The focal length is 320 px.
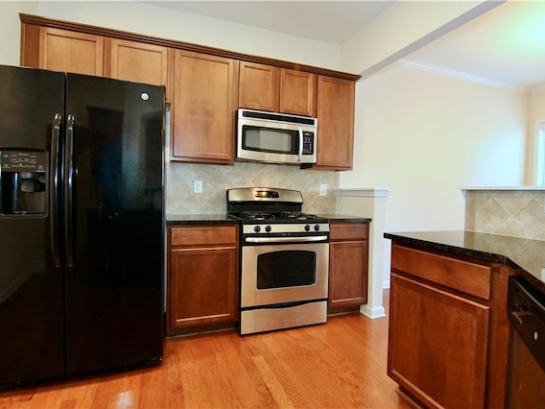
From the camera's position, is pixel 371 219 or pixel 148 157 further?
pixel 371 219

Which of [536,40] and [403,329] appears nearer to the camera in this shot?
[403,329]

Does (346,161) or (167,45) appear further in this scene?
(346,161)

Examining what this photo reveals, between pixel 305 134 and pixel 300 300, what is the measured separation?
4.80 feet

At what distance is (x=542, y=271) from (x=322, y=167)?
219cm

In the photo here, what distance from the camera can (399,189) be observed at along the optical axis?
3775 mm

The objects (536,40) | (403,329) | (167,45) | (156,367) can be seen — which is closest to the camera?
(403,329)

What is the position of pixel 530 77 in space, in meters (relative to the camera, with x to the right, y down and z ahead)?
(3.40, -1.67, 4.10)

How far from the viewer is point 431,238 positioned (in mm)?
1605

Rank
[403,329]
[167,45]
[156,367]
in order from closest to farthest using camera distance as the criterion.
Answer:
1. [403,329]
2. [156,367]
3. [167,45]

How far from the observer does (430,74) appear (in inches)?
152

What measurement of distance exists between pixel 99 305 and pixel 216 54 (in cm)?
207

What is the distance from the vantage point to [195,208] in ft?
9.70

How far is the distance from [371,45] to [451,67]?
1.63m

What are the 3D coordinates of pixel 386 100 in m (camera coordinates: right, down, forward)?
(1.32, -1.21, 3.65)

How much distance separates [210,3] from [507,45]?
3.00 metres

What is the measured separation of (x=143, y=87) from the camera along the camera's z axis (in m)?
1.93

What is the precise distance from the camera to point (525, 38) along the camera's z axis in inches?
121

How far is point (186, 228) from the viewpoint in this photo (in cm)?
237

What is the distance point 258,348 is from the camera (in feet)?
7.56

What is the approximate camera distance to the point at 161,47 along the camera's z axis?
2513mm

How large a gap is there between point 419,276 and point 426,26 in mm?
1830

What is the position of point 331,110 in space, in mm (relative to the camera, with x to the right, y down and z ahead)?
(576, -907, 3063)
